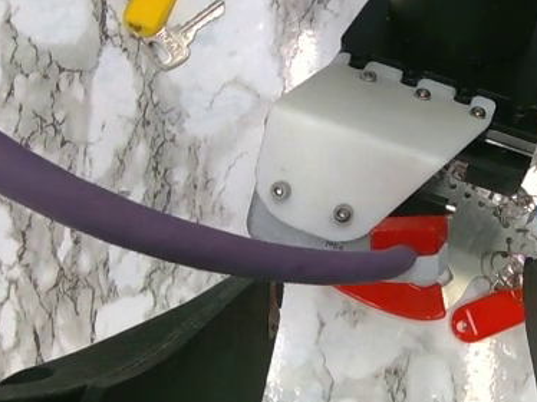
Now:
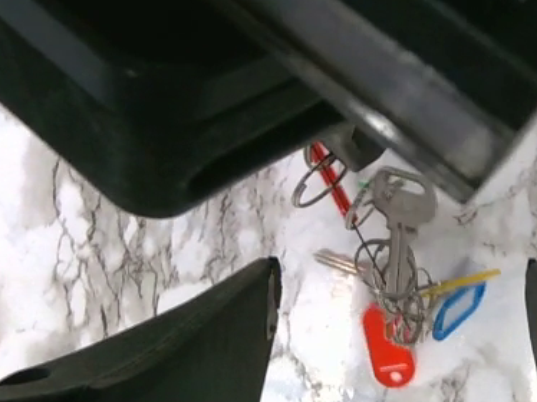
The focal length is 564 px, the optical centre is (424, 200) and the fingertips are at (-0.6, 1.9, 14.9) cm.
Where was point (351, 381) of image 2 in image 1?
[297, 379]
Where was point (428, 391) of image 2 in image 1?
[372, 382]
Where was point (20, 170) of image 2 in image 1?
out of view
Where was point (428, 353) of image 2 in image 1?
[370, 345]
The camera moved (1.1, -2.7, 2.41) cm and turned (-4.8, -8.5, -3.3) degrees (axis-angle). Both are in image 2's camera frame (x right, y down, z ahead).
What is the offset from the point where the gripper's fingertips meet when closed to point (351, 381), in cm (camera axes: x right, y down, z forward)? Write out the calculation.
Same point in image 1: (297, 379)
Lens distortion: small
Corrected for the turn = (297, 379) rotated by (4.8, 8.5, 3.3) degrees = (376, 320)
Parallax in y = 320 - 381 = -61 px
Pixels from centre = 320 - 200 = 120 px
Depth = (focal length * move down - pixels from centre * move ahead) / parallax = (564 * (-2.7) - 120 * 2.41) / (-61) = (-1522.8 - 289.2) / (-61) = -1812 / (-61) = 29.7 cm
Right of the camera = (x - centre x) * depth / focal length = (351 - 424) * 29.7 / 564 = -3.8 cm
Down from the camera = (y - centre y) * depth / focal length = (381 - 200) * 29.7 / 564 = 9.5 cm
From the fingertips = (right, down, depth) - fingertips = (-3.8, 9.5, 29.7) - (-0.6, 1.9, 14.9) = (-3.2, 7.6, 14.8) cm
If I closed now, would that point be between the fingertips? no
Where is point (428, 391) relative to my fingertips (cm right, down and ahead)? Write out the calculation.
Same point in image 1: (372, 382)
Lens distortion: small
Corrected for the turn = (372, 382) rotated by (4.8, 8.5, 3.3) degrees = (447, 330)
Parallax in y = 330 - 391 = -61 px
Pixels from centre = 330 - 200 = 130 px
Depth = (focal length * move down - pixels from centre * move ahead) / parallax = (564 * (-2.7) - 130 * 2.41) / (-61) = (-1522.8 - 313.3) / (-61) = -1836.1 / (-61) = 30.1 cm
Right of the camera = (x - centre x) * depth / focal length = (428 - 424) * 30.1 / 564 = 0.2 cm
Down from the camera = (y - centre y) * depth / focal length = (391 - 200) * 30.1 / 564 = 10.2 cm
From the fingertips = (right, down, depth) - fingertips = (0.2, 10.2, 30.1) - (-0.6, 1.9, 14.9) = (0.8, 8.3, 15.2) cm
If I closed now, would that point be between the fingertips? no
